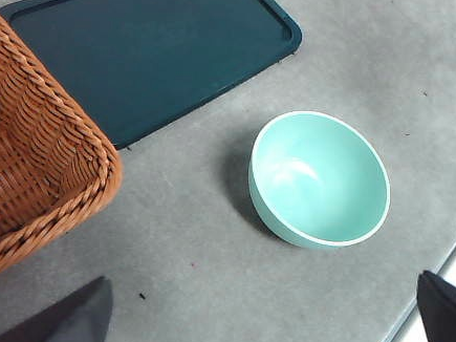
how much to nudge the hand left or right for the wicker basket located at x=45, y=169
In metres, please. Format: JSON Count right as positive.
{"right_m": -0.160}

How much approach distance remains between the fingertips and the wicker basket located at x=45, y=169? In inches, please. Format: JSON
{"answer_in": 8.6}

